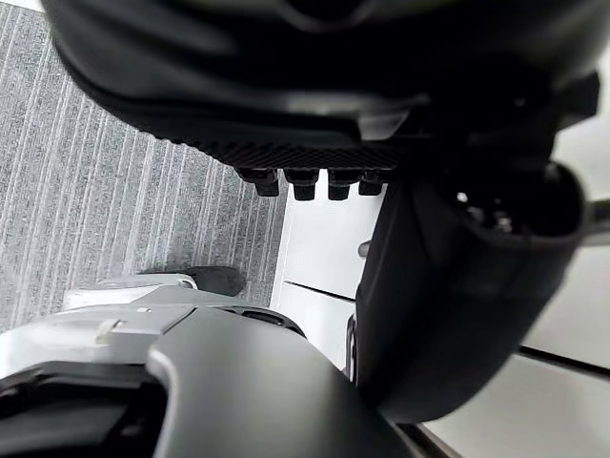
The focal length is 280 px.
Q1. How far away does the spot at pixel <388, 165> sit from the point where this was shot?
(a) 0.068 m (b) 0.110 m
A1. (a)

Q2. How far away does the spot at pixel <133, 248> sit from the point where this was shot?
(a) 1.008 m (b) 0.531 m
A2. (b)

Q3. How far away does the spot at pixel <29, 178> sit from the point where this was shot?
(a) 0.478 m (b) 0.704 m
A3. (a)

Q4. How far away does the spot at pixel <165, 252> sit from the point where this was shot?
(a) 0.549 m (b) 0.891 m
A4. (a)

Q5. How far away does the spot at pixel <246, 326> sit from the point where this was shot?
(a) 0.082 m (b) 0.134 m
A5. (a)

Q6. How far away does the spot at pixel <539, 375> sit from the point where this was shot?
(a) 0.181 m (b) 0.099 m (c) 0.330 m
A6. (b)

